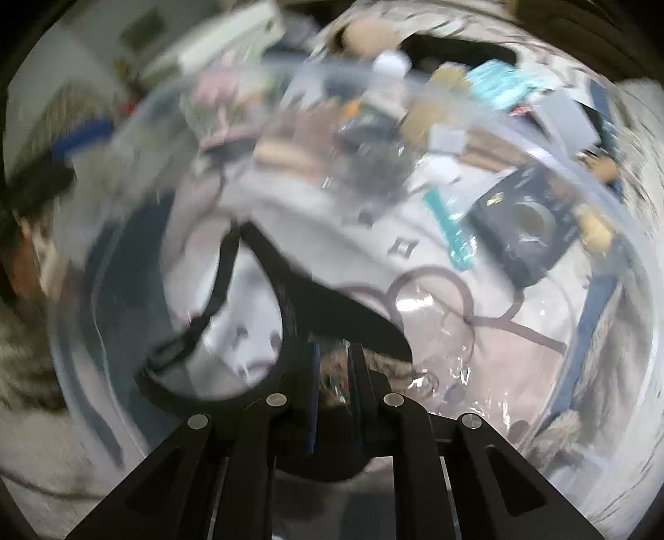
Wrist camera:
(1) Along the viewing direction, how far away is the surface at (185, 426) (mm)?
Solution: 61mm
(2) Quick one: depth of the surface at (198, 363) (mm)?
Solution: 311mm
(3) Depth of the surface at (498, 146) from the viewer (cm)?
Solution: 24.8cm
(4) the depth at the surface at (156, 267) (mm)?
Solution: 355mm
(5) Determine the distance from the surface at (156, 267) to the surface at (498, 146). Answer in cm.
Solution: 54.7cm
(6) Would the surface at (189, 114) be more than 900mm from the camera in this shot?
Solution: no
